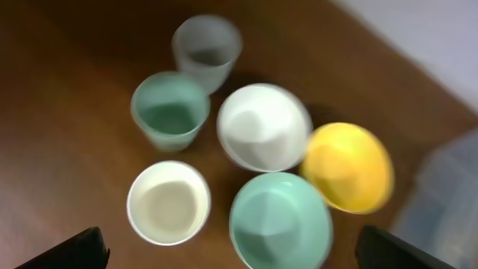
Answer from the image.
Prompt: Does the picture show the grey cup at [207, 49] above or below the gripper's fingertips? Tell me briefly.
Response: The grey cup at [207, 49] appears above the gripper's fingertips in the picture.

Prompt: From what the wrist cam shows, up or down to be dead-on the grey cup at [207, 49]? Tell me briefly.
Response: Up, as the camera sees it.

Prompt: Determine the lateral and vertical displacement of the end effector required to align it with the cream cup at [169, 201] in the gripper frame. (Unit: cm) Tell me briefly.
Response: Move 8.0cm left and 13.1cm down.

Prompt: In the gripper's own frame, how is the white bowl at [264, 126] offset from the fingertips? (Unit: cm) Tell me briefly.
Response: Move the gripper 4.3cm right, 7.0cm down and 28.7cm forward.

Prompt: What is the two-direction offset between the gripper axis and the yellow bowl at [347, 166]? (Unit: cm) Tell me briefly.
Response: Move the gripper 16.8cm right and 12.5cm down.

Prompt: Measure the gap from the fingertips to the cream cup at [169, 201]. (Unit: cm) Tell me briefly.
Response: Something like 24.5cm.

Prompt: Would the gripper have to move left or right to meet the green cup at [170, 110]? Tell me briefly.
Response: For the green cup at [170, 110], it's left.

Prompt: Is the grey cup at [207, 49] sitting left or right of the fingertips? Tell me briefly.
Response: From what I can see, left.

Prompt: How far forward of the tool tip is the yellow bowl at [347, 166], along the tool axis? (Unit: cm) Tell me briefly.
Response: 26.8cm.

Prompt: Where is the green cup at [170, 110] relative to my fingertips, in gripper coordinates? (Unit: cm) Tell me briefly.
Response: Move 8.3cm left, 3.6cm down and 25.9cm forward.

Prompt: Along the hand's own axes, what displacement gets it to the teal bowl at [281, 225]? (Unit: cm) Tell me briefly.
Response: Move 6.0cm right, 16.9cm down and 19.1cm forward.

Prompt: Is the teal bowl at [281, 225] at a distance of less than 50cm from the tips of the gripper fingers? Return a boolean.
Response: true

